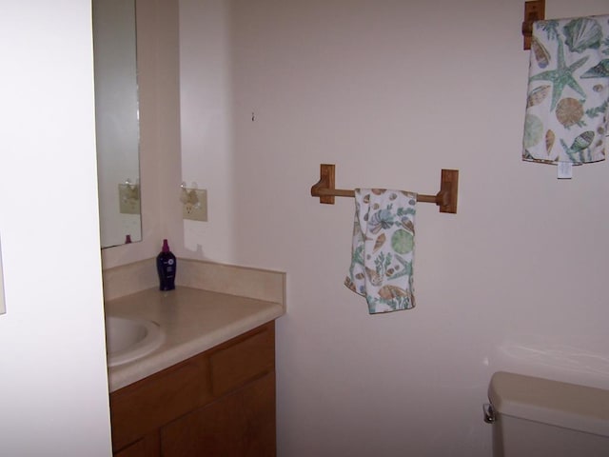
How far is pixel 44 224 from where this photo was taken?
637mm

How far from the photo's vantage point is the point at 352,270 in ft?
5.89

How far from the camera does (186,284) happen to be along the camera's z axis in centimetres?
224

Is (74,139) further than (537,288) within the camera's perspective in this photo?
No

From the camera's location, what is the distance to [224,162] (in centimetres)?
208

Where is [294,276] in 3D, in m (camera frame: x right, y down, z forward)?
(-0.04, 0.17, 2.00)

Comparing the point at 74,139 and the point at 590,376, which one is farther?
the point at 590,376

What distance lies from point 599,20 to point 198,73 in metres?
1.31

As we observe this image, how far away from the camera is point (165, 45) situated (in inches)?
83.6

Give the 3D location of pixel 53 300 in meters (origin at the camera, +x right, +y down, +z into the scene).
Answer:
(-0.29, 0.08, 0.66)

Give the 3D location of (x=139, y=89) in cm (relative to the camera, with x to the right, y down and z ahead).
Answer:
(-61, -51, 208)

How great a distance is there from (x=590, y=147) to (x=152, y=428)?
1.39 metres

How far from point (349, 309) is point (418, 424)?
43 cm

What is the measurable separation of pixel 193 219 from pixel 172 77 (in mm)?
539

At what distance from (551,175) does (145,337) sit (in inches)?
49.9

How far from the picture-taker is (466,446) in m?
1.80

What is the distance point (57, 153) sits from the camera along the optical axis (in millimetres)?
642

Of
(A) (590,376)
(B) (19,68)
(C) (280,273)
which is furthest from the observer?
(C) (280,273)

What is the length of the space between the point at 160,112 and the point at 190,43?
287 mm

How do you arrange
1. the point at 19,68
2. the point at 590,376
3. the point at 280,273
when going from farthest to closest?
1. the point at 280,273
2. the point at 590,376
3. the point at 19,68

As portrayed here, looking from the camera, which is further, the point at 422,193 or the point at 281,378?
the point at 281,378

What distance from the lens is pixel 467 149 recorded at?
1674 millimetres

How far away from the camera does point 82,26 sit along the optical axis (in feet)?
2.15
